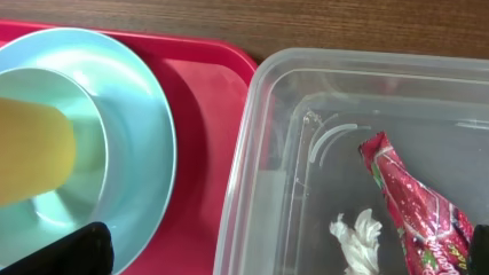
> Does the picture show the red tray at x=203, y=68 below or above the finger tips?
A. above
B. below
A. above
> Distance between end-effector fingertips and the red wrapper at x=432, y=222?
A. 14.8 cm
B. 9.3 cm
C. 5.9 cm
A. 14.8 cm
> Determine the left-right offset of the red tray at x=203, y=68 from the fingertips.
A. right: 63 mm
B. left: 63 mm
B. left: 63 mm
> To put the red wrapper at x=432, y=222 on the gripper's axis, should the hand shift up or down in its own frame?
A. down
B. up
A. down
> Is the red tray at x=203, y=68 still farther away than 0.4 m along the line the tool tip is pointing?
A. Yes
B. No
B. No
